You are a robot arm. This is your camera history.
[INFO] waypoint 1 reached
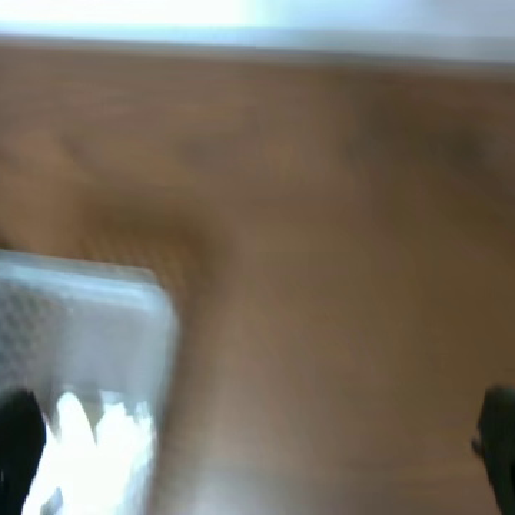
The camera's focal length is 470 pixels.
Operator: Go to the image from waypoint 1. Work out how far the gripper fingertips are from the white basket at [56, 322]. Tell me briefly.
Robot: About 331 mm.
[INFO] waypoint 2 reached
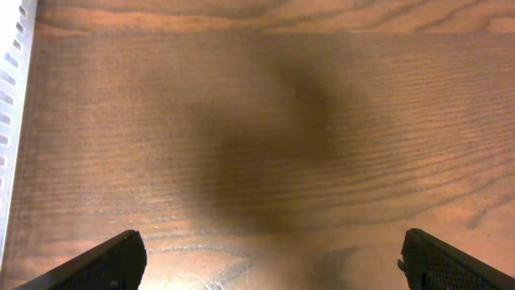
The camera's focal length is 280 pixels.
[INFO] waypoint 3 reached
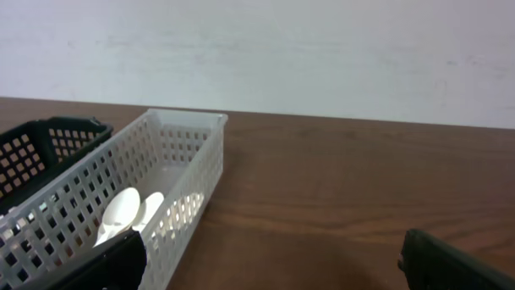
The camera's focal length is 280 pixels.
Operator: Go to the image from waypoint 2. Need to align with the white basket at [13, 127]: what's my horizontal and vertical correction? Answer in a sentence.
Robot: Move 178 mm left and 8 mm up.
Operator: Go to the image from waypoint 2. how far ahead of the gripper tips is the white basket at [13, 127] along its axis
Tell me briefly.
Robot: About 105 mm, forward only.
